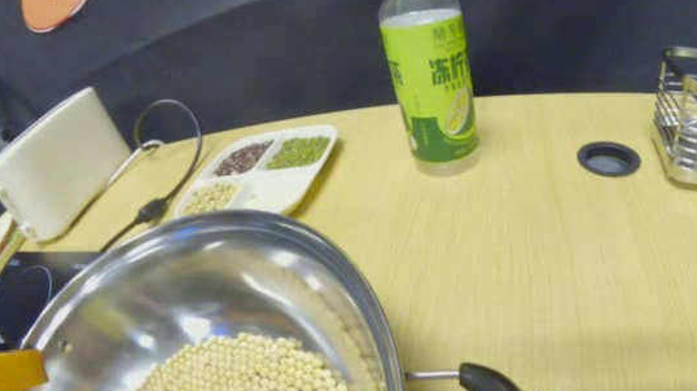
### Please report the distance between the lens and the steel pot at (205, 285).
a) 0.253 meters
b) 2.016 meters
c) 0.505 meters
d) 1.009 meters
a)

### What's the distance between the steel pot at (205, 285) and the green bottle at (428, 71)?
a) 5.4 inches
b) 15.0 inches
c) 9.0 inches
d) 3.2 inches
c)

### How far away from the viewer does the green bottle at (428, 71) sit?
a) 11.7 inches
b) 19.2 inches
a)

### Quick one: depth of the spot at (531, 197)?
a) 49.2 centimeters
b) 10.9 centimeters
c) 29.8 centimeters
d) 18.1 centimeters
c)

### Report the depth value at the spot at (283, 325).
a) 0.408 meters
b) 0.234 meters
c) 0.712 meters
b)

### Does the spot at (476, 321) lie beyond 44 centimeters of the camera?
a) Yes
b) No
b)

